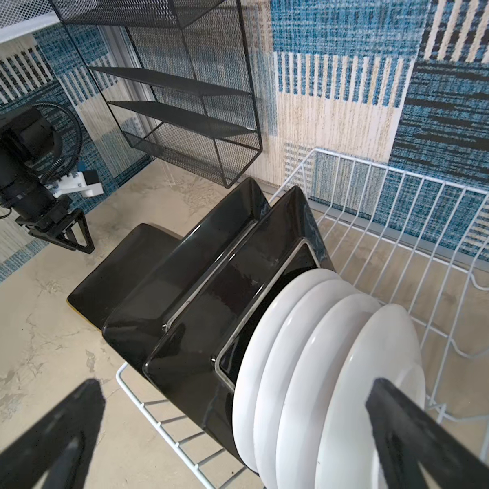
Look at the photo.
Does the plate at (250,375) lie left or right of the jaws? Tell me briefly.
That's right.

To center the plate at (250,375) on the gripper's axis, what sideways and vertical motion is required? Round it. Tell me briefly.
It's 0.01 m right and 0.10 m down.

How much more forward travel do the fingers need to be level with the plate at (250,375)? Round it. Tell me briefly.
Around 0.09 m to go.

